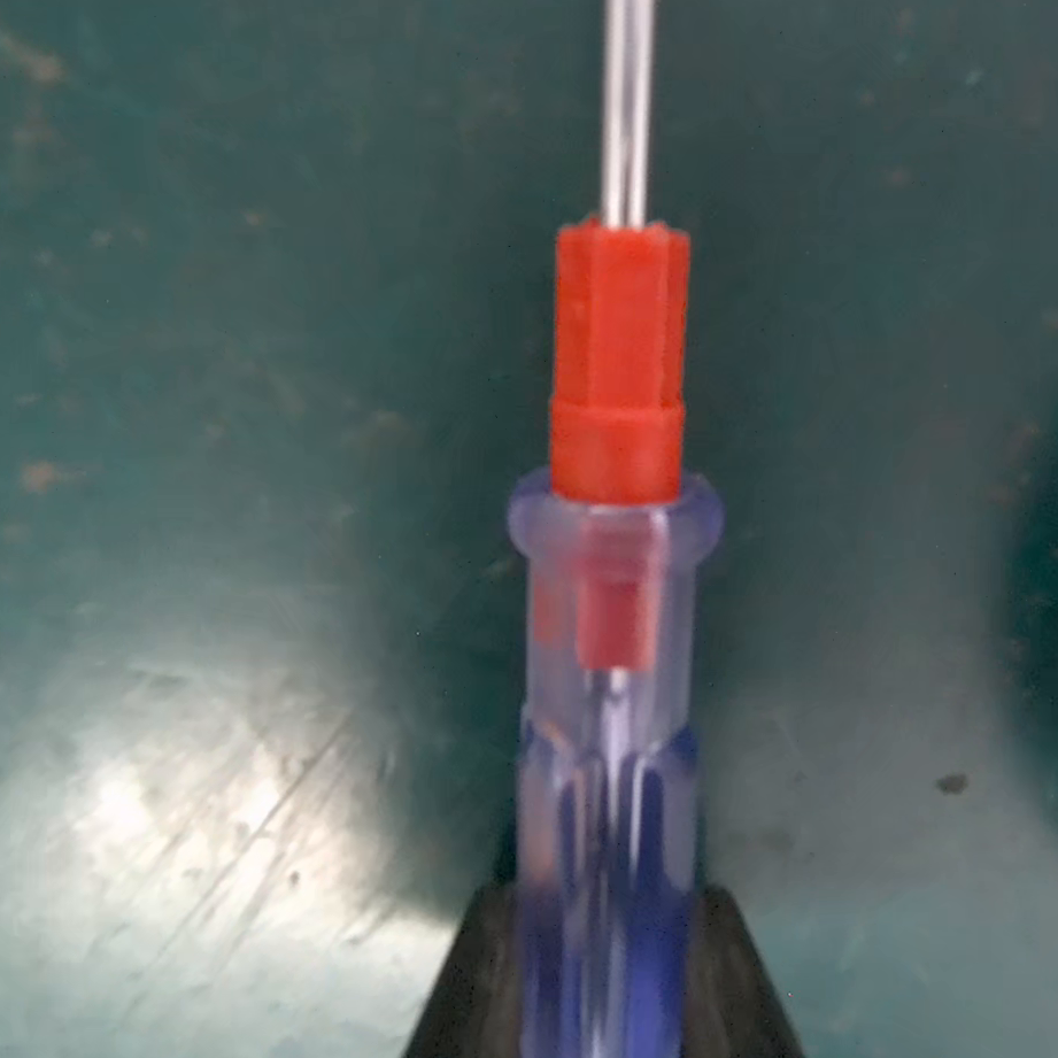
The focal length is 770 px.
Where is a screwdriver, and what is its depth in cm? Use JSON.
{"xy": [611, 519], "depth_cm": 7.2}
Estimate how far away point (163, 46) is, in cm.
7.8
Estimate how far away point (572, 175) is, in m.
0.084
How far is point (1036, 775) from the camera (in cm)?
10.6
